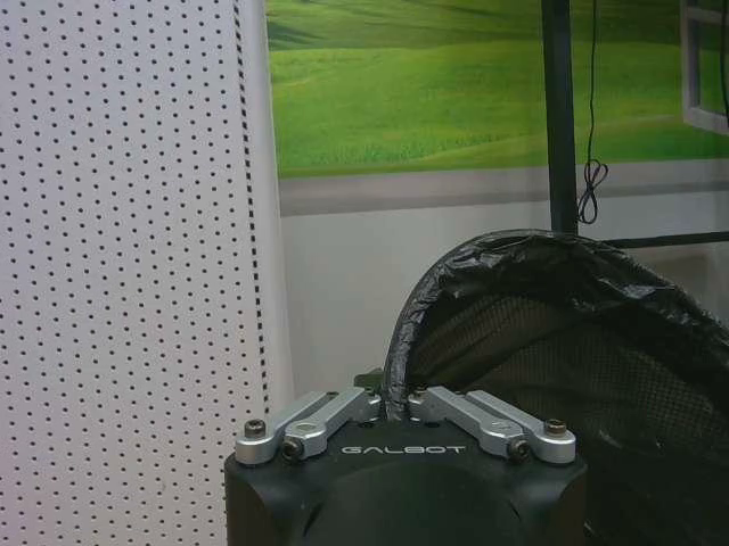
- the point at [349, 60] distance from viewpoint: 40.1 inches.
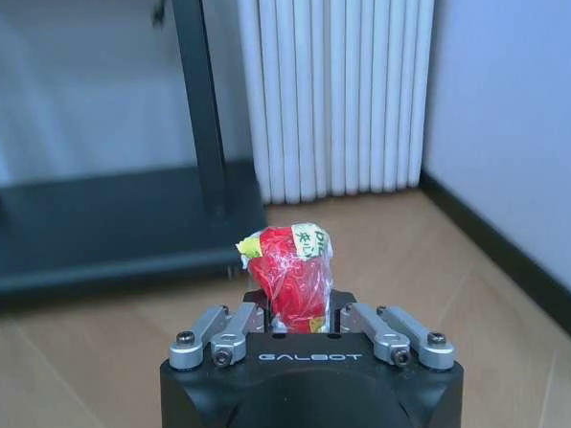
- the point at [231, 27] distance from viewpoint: 32.5 inches.
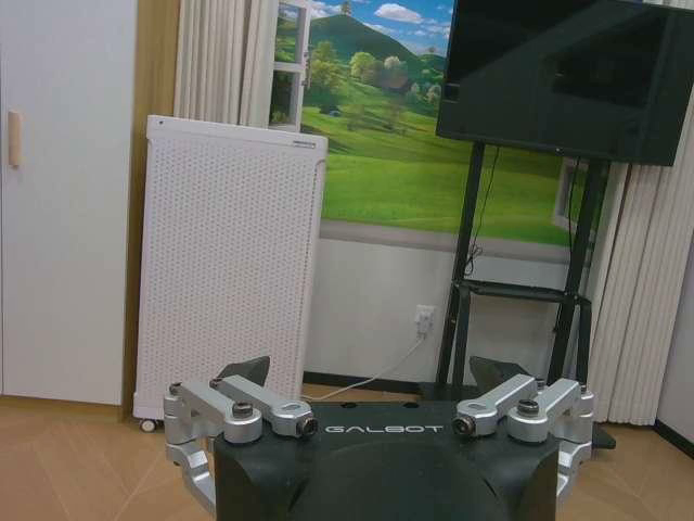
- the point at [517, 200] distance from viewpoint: 75.0 inches.
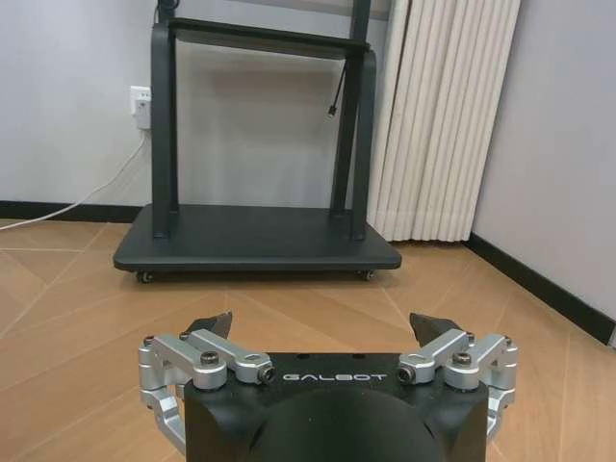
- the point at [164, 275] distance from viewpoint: 37.3 inches.
